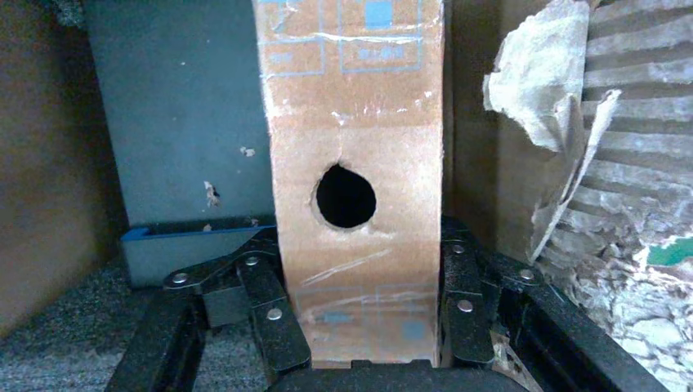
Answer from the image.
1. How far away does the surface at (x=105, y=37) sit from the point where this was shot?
It's about 0.199 meters away.
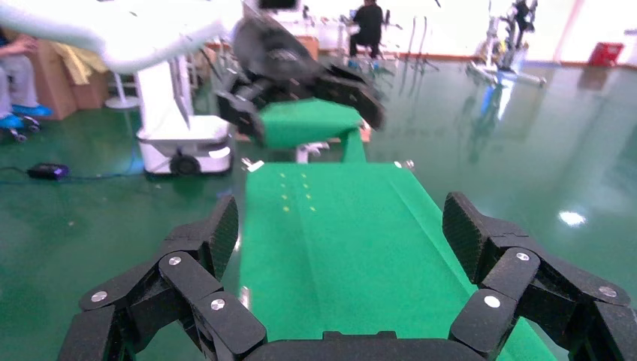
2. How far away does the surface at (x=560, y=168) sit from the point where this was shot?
It's about 2.143 meters away.
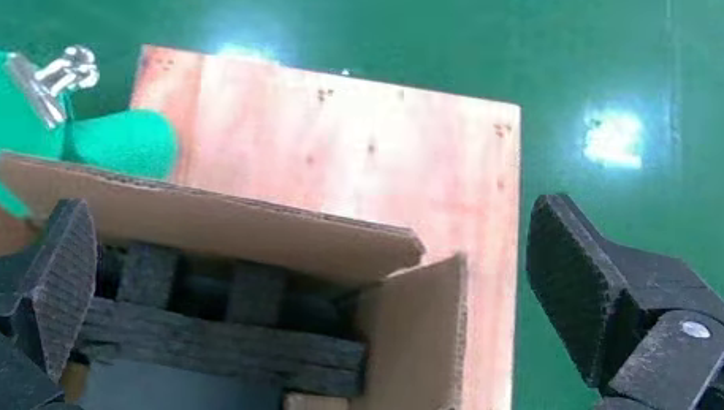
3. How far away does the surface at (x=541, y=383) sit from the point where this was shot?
It's about 0.562 meters away.
